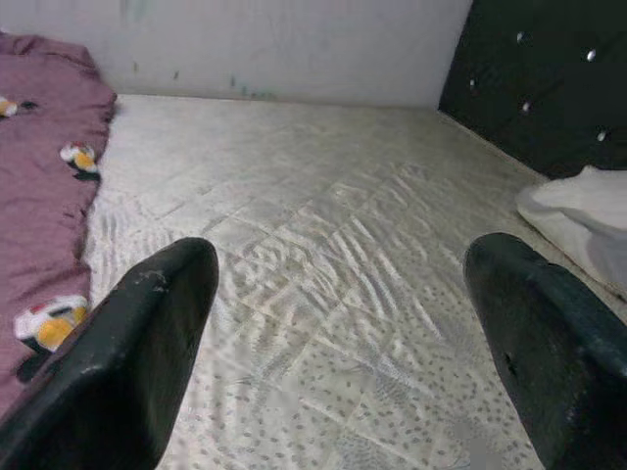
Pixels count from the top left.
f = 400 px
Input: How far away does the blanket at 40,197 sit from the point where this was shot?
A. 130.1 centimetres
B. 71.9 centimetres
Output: B.
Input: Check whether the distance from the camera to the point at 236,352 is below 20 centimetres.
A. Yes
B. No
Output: B.
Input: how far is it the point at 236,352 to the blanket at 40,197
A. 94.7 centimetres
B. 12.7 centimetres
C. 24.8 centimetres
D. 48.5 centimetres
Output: D.
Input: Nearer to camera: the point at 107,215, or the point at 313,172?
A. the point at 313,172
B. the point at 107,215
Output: B.
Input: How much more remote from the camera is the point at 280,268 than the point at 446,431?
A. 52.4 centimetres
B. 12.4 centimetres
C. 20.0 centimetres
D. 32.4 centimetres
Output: C.
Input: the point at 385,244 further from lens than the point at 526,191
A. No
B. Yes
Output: A.
